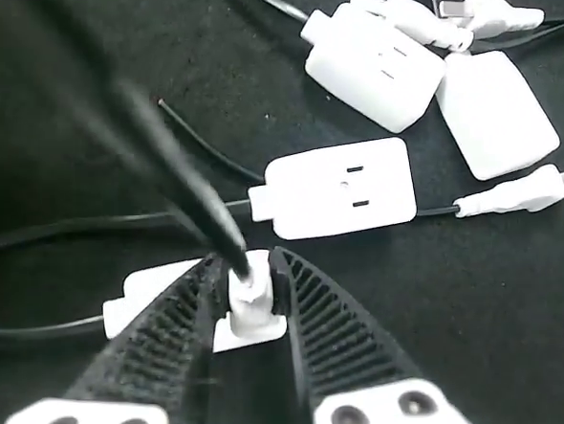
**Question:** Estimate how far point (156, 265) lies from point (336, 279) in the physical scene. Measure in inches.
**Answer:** 2.5 inches

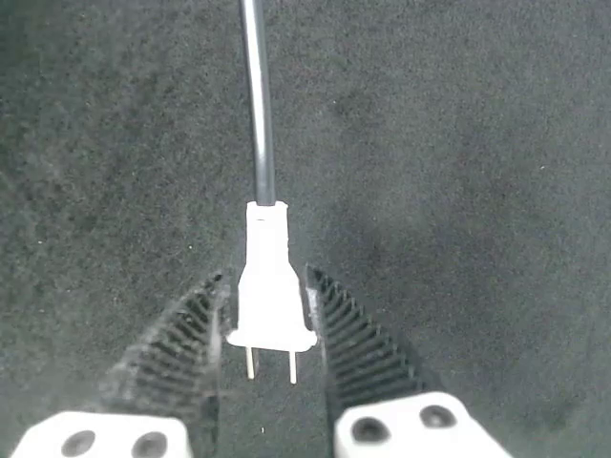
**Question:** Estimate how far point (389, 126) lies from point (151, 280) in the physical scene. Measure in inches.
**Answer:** 4.9 inches

